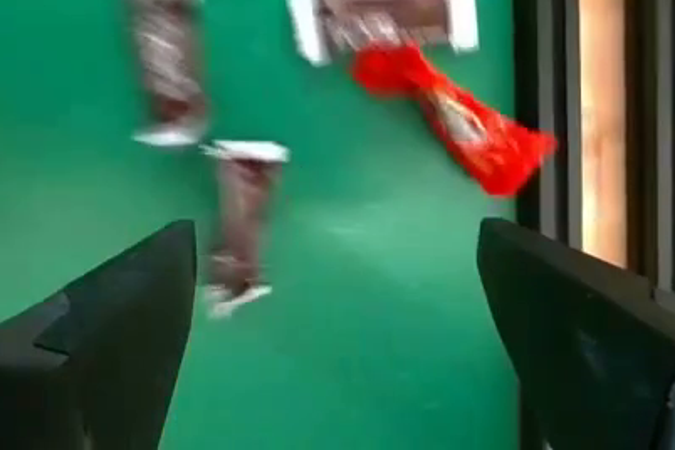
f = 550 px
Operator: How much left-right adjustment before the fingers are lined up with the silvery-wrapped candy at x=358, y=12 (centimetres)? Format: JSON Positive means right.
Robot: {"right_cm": 1.7}
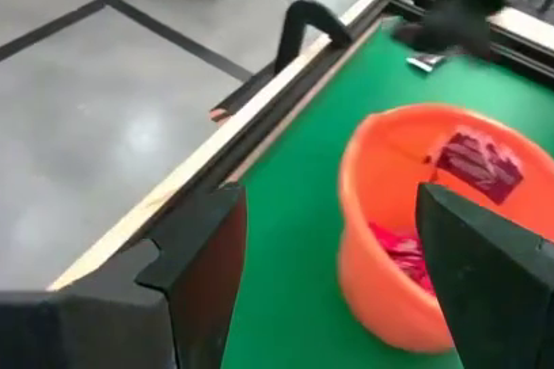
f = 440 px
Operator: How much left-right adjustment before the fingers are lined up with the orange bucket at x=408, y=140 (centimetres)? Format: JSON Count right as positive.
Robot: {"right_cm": 7.4}
